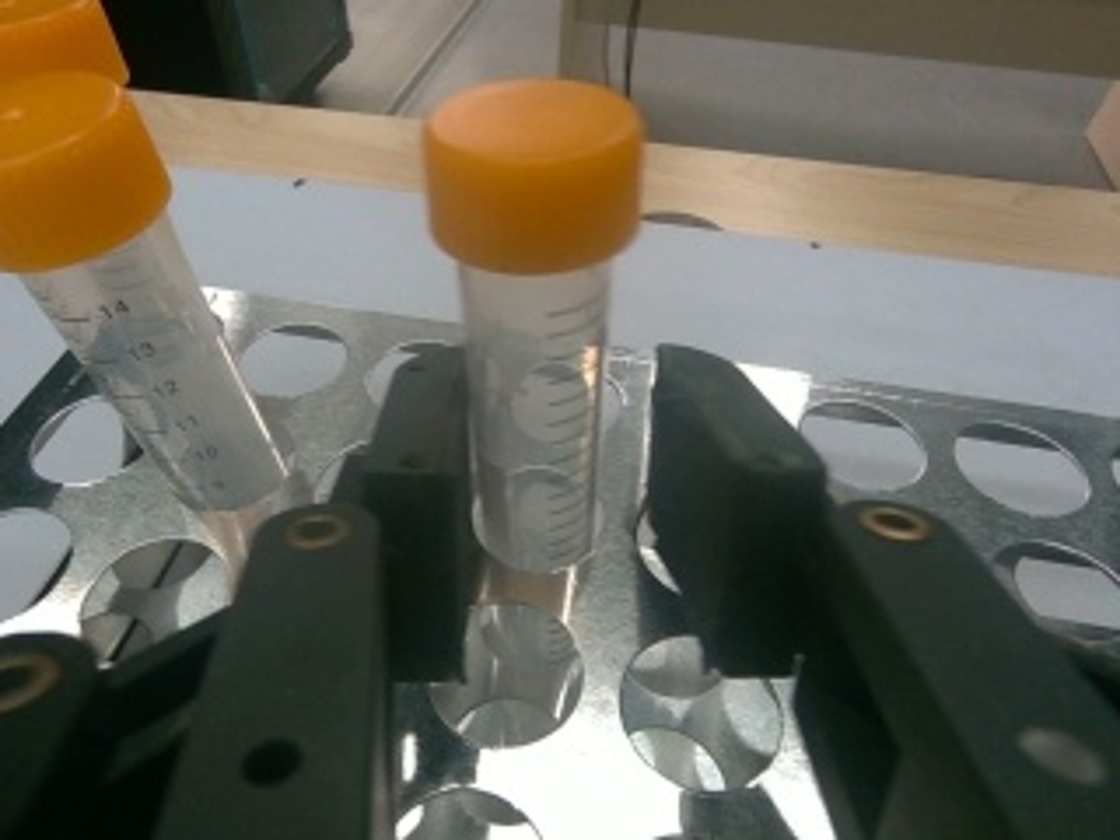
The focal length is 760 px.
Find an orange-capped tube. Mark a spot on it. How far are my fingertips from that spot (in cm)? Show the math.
Where the fingertips would meet: at (566, 464), depth ≈ 11.2 cm
Orange-capped tube: at (530, 141), depth ≈ 6.3 cm
Forward = object depth − fingertip depth = 6.3 − 11.2 = -4.9 cm
Right of the fingertips ≈ -0.7 cm
Down from the fingertips ≈ -3.0 cm
Distance = √(forward² + right² + down²) = √((-4.9)² + (-0.7)² + (-3.0)²) = 5.8 cm
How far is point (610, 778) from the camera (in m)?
0.08
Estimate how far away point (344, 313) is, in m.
0.14
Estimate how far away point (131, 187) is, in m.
0.07
